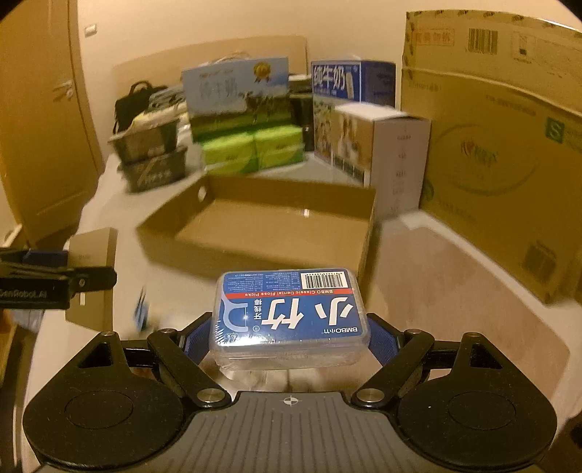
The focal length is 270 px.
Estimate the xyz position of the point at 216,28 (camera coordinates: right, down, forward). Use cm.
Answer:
(-47.4, -142.5, 124.8)

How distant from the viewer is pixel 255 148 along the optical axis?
0.624 meters

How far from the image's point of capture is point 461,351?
2.75 inches

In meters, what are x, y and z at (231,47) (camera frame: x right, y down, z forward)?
(-0.373, -1.297, 1.336)

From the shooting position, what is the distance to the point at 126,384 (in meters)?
0.054

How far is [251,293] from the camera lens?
0.430 feet

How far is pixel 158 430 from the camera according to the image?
0.042 m

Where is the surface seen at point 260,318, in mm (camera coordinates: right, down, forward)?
(-14, 30, 121)

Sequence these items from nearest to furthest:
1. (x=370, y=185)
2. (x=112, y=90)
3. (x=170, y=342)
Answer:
1. (x=170, y=342)
2. (x=370, y=185)
3. (x=112, y=90)

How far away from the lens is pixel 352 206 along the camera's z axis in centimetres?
44.6

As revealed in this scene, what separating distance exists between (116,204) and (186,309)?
46.5cm

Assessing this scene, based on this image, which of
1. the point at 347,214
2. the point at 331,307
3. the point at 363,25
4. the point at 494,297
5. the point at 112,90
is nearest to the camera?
the point at 331,307

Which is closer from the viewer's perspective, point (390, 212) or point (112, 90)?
point (390, 212)

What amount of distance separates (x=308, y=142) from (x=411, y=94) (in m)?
0.372

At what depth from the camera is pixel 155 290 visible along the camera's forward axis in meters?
0.351

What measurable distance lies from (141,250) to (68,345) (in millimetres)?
214

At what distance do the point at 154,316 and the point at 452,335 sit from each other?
0.369m

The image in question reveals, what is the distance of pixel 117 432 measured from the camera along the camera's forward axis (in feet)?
0.124

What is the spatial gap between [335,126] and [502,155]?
0.955ft

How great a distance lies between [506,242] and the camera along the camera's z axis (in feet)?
1.045

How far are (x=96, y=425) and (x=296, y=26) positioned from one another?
2.127m

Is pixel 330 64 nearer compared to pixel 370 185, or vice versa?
pixel 370 185

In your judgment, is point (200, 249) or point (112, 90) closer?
point (200, 249)
